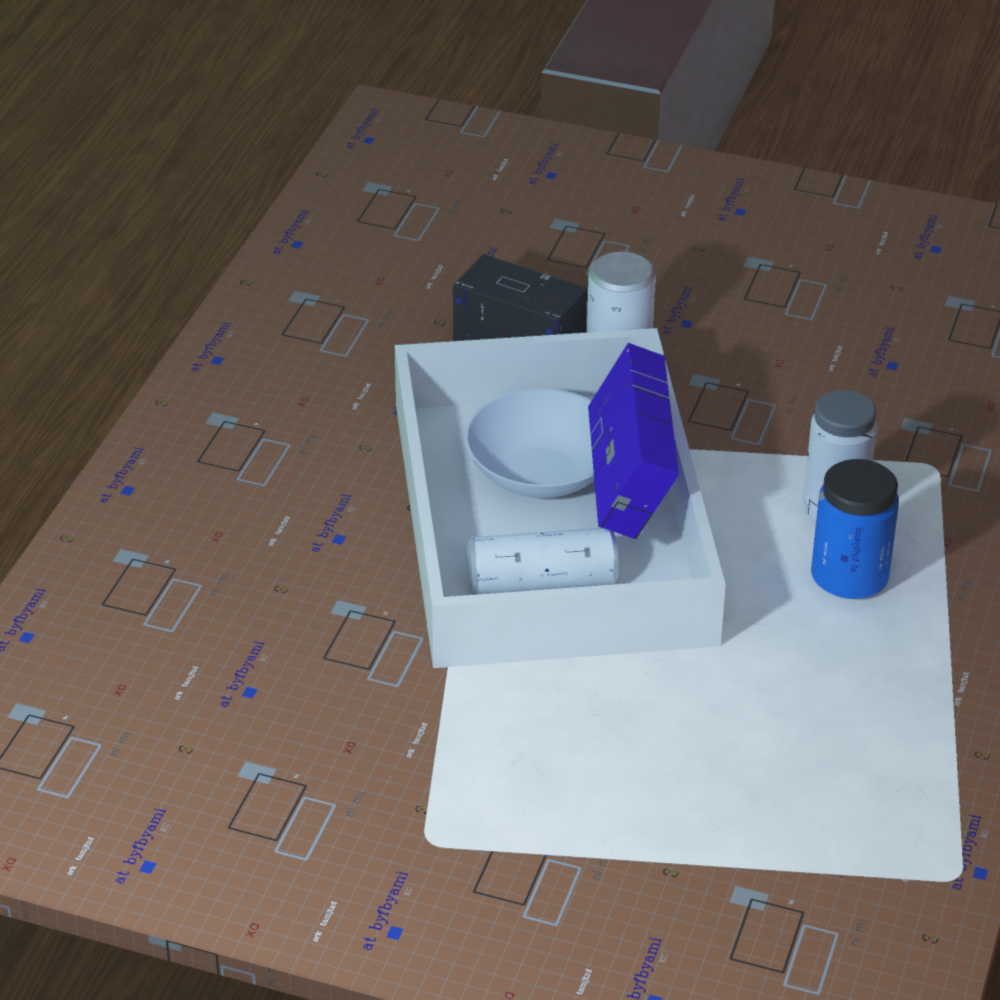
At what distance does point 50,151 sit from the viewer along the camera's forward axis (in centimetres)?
424.2

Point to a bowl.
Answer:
(533, 442)

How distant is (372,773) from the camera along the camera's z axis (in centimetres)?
232.9

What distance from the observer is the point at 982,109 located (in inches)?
171.37

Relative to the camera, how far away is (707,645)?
2.449 metres

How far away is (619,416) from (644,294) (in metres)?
0.200

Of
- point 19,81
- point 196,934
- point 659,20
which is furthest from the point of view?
point 19,81

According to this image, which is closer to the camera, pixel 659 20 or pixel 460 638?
pixel 460 638

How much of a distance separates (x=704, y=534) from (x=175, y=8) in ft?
7.886

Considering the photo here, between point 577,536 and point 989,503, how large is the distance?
0.419m

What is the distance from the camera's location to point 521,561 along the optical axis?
8.088 feet

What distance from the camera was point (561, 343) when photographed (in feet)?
8.778

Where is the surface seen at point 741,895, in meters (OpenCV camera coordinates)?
(0.198, 0.324, 2.226)

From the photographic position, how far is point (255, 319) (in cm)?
282.3

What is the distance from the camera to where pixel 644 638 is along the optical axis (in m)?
2.434

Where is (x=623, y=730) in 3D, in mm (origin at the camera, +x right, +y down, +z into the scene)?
(108, 201, 2370)

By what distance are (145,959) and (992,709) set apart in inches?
42.45

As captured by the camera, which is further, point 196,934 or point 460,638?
point 460,638
